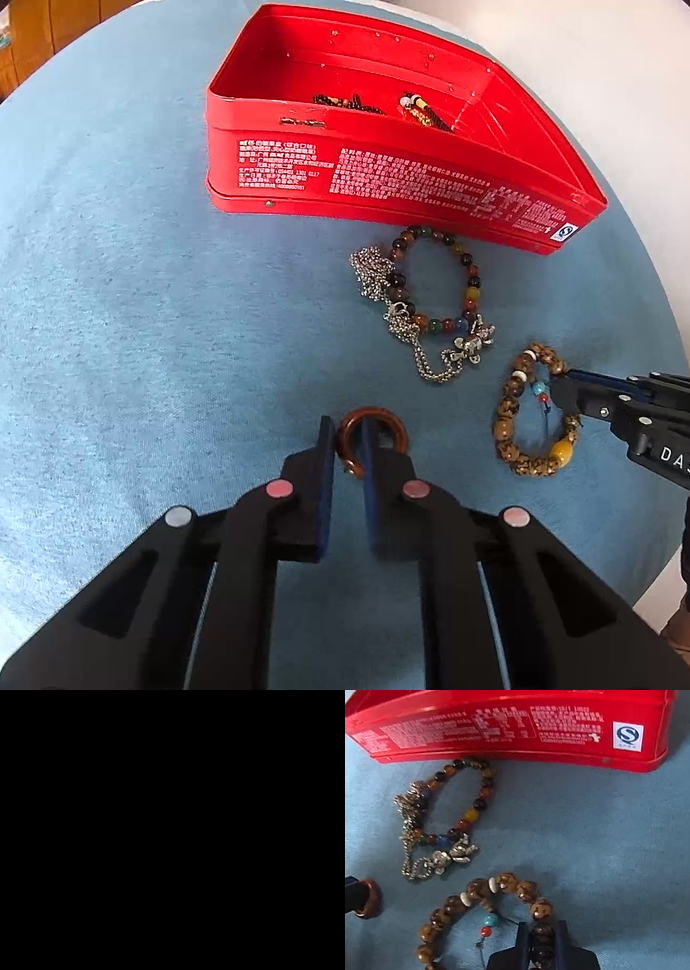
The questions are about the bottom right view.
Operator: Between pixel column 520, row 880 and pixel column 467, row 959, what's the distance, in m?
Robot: 0.049 m.
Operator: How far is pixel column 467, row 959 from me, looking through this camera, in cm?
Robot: 12.0 cm.
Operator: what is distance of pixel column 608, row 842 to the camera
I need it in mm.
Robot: 124 mm.
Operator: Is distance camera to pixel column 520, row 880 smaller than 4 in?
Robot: No.
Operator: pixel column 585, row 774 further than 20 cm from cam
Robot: No.
